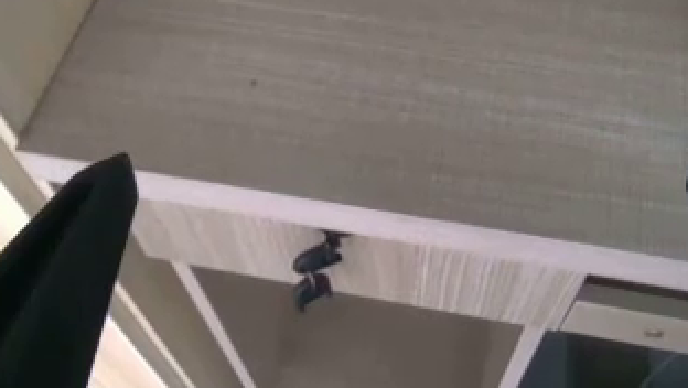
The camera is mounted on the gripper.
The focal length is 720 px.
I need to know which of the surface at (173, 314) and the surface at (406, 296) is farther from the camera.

That's the surface at (173, 314).

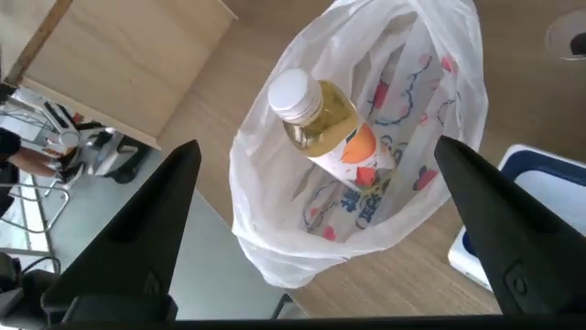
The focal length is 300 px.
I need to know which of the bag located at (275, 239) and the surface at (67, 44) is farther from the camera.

That's the surface at (67, 44).

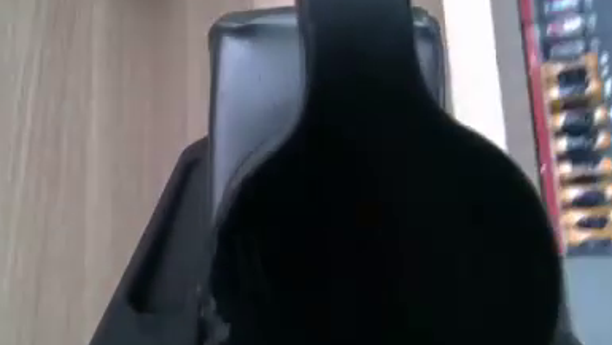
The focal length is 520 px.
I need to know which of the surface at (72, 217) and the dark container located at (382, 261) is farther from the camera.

That's the surface at (72, 217).

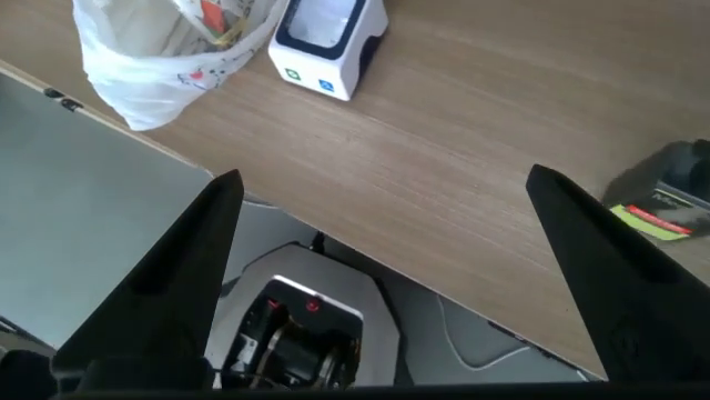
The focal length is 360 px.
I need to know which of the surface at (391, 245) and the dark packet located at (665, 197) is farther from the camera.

That's the surface at (391, 245).

